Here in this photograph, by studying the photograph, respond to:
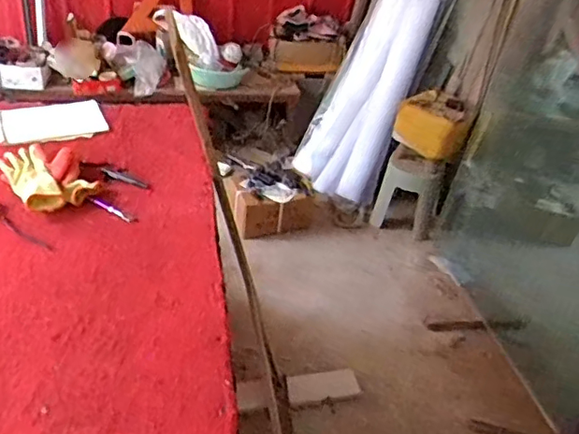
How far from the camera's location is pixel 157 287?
952mm

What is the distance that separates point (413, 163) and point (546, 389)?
3.548 ft

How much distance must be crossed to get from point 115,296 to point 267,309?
1.160 metres

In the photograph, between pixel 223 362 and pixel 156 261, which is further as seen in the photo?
pixel 156 261

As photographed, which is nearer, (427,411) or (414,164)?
(427,411)

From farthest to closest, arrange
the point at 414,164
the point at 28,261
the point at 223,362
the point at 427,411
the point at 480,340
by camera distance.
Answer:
the point at 414,164
the point at 480,340
the point at 427,411
the point at 28,261
the point at 223,362

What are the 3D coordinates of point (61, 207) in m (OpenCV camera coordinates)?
(-0.461, -0.020, 1.100)

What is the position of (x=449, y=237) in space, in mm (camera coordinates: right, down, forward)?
(773, 98, 2750)

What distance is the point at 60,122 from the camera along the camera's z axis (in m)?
1.405

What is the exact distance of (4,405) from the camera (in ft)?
2.421

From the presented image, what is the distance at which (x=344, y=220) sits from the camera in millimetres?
2682

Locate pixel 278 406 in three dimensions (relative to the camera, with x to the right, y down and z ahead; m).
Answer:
(-0.034, 0.570, 1.677)

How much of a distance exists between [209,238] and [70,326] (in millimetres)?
310

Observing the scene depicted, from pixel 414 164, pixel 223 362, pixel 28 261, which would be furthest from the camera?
pixel 414 164

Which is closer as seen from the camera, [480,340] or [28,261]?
[28,261]

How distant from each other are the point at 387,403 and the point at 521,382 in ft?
1.743

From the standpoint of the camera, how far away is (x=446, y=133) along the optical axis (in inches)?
106.03

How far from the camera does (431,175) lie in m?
2.659

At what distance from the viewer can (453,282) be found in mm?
2436

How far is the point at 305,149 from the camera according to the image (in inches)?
116.83

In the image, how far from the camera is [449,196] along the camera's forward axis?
280.7cm

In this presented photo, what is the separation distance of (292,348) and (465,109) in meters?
1.380

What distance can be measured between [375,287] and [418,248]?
0.398m
